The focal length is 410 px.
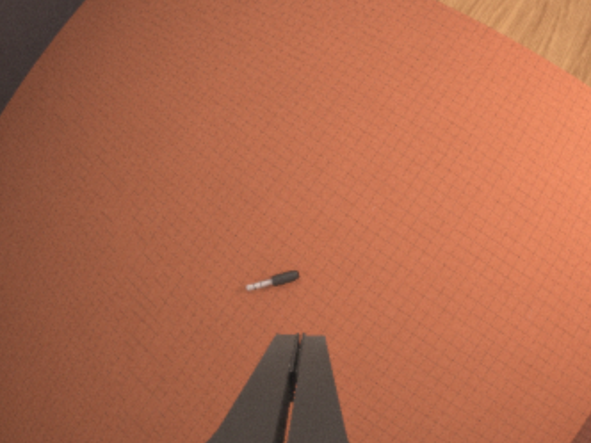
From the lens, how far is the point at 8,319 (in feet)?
1.707

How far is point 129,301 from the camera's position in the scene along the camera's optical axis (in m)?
0.475

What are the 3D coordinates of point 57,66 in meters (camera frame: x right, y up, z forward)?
(-0.411, 0.253, 0.593)

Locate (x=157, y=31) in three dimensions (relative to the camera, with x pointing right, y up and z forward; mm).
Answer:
(-212, 279, 551)

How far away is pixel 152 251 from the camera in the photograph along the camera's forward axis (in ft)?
1.573

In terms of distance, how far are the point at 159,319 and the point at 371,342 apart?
0.796ft

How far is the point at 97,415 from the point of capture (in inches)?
18.04

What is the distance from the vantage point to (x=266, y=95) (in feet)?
1.589

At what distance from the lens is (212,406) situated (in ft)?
1.404

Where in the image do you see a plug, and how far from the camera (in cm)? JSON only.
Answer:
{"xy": [276, 280], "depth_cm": 42.6}

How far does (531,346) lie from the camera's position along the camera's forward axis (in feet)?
1.193

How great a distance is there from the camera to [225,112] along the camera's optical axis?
1.616ft
